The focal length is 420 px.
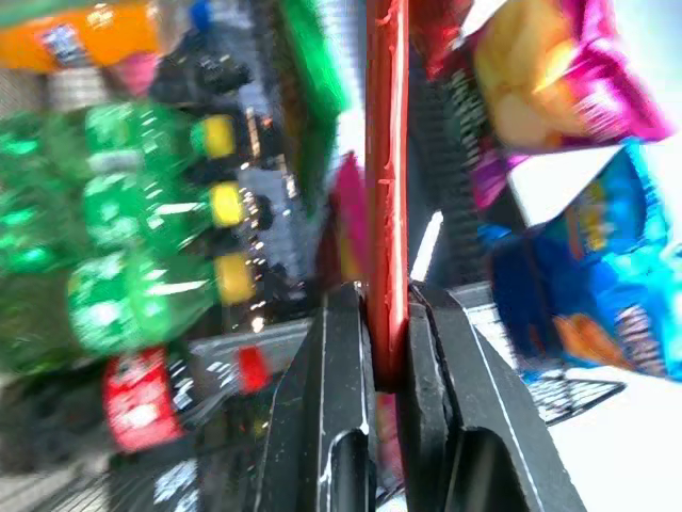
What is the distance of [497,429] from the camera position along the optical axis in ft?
0.193

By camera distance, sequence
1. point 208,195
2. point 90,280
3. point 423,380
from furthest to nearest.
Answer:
point 208,195, point 90,280, point 423,380

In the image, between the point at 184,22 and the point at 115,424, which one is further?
the point at 184,22

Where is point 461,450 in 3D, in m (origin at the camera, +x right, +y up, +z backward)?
(0.018, -0.028, -0.061)

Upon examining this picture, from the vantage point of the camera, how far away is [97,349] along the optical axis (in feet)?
0.756

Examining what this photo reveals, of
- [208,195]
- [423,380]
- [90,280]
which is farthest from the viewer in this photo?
[208,195]

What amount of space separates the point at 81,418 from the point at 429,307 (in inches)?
9.47

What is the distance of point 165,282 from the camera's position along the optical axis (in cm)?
23.8

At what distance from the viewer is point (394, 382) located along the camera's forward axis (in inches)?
2.97

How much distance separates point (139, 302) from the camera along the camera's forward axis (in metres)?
0.228

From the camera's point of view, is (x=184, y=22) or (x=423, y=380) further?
(x=184, y=22)

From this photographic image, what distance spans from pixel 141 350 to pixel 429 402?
8.81 inches

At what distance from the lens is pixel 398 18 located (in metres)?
0.077

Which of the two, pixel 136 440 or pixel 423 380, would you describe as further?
pixel 136 440

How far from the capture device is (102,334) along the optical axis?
0.225m

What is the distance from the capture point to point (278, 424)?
0.062 m

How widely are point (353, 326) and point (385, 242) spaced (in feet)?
0.053

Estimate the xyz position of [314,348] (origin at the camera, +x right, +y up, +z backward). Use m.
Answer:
(-0.004, -0.015, -0.071)

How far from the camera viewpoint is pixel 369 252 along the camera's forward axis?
77 millimetres

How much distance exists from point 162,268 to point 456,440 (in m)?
0.217

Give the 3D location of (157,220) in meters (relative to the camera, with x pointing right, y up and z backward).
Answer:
(-0.115, 0.023, -0.264)
